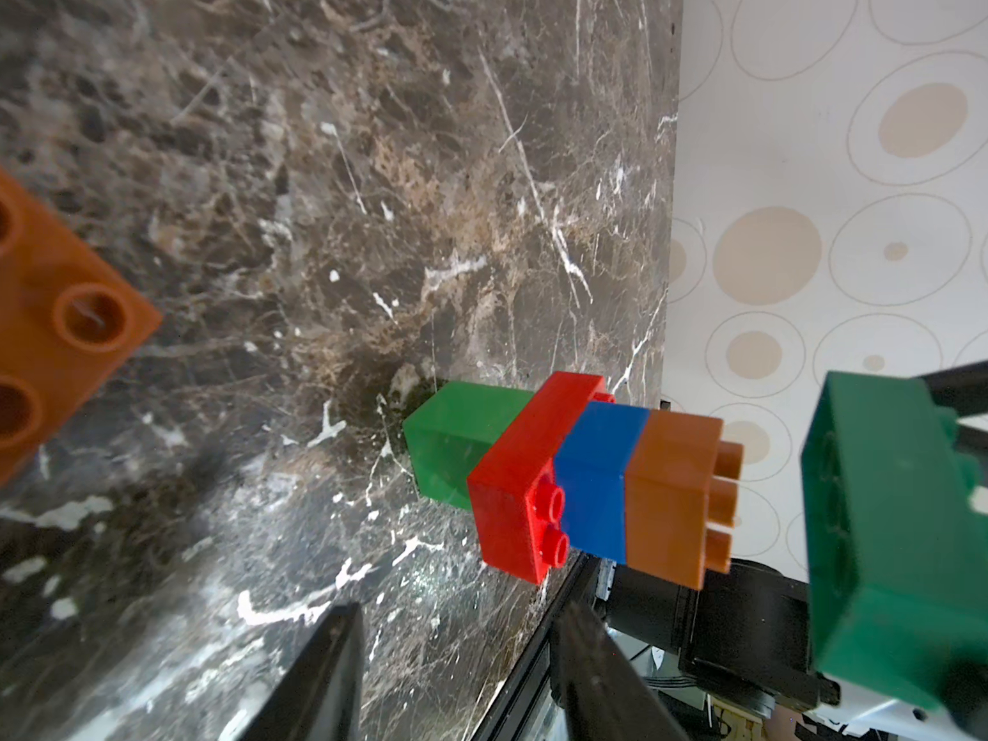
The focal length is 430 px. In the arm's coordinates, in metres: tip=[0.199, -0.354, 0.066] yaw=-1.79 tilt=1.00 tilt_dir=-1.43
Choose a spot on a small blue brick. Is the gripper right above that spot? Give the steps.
Small blue brick: at (598, 449)
Going straight down, the gripper lands at: (303, 550)
Offset right in the picture ~ 0.049 m
Offset up in the picture ~ 0.027 m
Picture right, in the arm's axes = (cos(yaw), sin(yaw)) = (cos(-1.79), sin(-1.79)) = (-0.217, -0.976)
Picture up, in the arm's axes = (-sin(yaw), cos(yaw)) = (0.976, -0.217)
Move = offset right * picture right + offset up * picture up = 0.049 * (-0.217, -0.976) + 0.027 * (0.976, -0.217) = (0.016, -0.054) m
Goal = tip + move = (0.199, -0.354) + (0.016, -0.054) = (0.215, -0.408) m
Length of the move = sqrt(0.016**2 + (-0.054)**2) = 0.056 m
Lined up (within 0.02 m)? 0.056 >= 0.02, so no
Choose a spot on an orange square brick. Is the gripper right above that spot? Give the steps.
Orange square brick: at (678, 500)
Going straight down, the gripper lands at: (303, 550)
Offset right in the picture ~ 0.045 m
Offset up in the picture ~ 0.020 m
Picture right, in the arm's axes = (cos(yaw), sin(yaw)) = (cos(-1.79), sin(-1.79)) = (-0.217, -0.976)
Picture up, in the arm's axes = (-sin(yaw), cos(yaw)) = (0.976, -0.217)
Move = offset right * picture right + offset up * picture up = 0.045 * (-0.217, -0.976) + 0.020 * (0.976, -0.217) = (0.010, -0.048) m
Goal = tip + move = (0.199, -0.354) + (0.010, -0.048) = (0.209, -0.402) m
Length of the move = sqrt(0.010**2 + (-0.048)**2) = 0.049 m
Lined up (within 0.02 m)? 0.049 >= 0.02, so no
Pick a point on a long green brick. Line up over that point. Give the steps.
Long green brick: at (461, 420)
Going straight down, the gripper lands at: (303, 550)
Offset right in the picture ~ 0.052 m
Offset up in the picture ~ 0.028 m
Picture right, in the arm's axes = (cos(yaw), sin(yaw)) = (cos(-1.79), sin(-1.79)) = (-0.217, -0.976)
Picture up, in the arm's axes = (-sin(yaw), cos(yaw)) = (0.976, -0.217)
Move = offset right * picture right + offset up * picture up = 0.052 * (-0.217, -0.976) + 0.028 * (0.976, -0.217) = (0.016, -0.057) m
Goal = tip + move = (0.199, -0.354) + (0.016, -0.057) = (0.215, -0.411) m
Length of the move = sqrt(0.016**2 + (-0.057)**2) = 0.059 m
Already lined up (within 0.02 m)? 0.059 >= 0.02, so no
